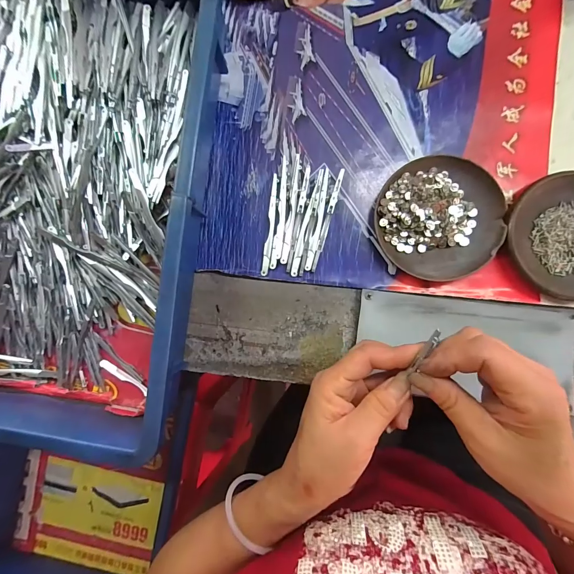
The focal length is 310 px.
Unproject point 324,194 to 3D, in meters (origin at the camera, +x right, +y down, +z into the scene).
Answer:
(0.037, -0.092, 0.309)

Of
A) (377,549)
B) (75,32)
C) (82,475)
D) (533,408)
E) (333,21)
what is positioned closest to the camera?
(533,408)

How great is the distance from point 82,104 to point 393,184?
0.297m

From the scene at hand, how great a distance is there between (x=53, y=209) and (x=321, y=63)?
30.3 centimetres

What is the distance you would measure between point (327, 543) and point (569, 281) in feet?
0.985

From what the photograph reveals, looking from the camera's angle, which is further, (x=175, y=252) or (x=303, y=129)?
(x=303, y=129)

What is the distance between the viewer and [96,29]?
0.952ft

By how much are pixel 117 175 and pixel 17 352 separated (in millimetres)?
211

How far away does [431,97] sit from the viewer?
309 millimetres

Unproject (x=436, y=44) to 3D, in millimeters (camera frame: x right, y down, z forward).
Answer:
(149, -241, 310)

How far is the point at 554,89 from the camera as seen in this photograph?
0.302 metres

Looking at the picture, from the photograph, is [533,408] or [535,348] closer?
[533,408]

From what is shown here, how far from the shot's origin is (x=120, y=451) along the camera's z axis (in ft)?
0.794

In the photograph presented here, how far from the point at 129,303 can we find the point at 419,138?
33.2cm

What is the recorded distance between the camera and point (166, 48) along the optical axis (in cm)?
29.6

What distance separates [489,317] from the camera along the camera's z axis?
0.956 feet

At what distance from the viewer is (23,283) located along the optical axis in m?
0.308

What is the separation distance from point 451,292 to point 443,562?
0.207m

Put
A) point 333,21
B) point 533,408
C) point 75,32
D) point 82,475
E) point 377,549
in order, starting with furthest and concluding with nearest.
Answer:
point 82,475 → point 333,21 → point 75,32 → point 377,549 → point 533,408

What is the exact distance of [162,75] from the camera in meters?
0.290

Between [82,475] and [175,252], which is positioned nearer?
[175,252]

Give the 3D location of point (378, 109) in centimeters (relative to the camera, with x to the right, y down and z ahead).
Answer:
(9.2, -17.9, 31.3)

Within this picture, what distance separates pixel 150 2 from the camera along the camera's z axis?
0.293m
